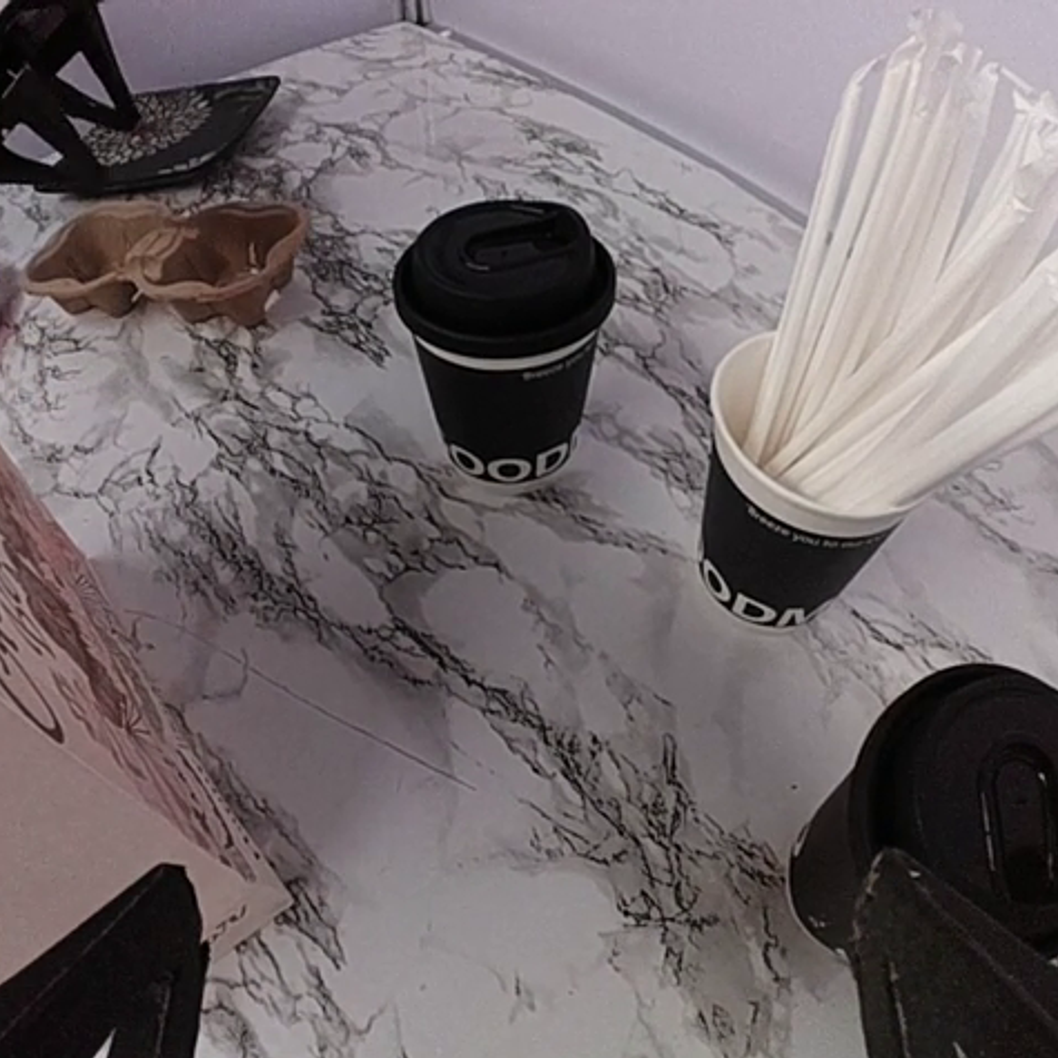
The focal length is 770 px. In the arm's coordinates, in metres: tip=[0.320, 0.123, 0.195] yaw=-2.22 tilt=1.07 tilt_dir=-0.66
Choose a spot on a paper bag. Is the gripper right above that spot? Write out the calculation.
Paper bag: at (14, 778)
Going straight down, the gripper lands at: (521, 974)
Error right in the picture ≈ -0.093 m
Error up in the picture ≈ 0.017 m
Picture right, in the arm's axes = (cos(yaw), sin(yaw)) = (cos(-2.22), sin(-2.22)) = (-0.605, -0.797)
Picture up, in the arm's axes = (-sin(yaw), cos(yaw)) = (0.797, -0.605)
Move = error right × picture right + error up × picture up = -0.093 × (-0.605, -0.797) + 0.017 × (0.797, -0.605) = (0.070, 0.064) m
Goal = tip + move = (0.320, 0.123) + (0.070, 0.064) = (0.390, 0.187) m
Distance to move = √(0.070² + 0.064²) = 0.095 m
Lined up (within 0.02 m)? 0.095 ≥ 0.02, so no
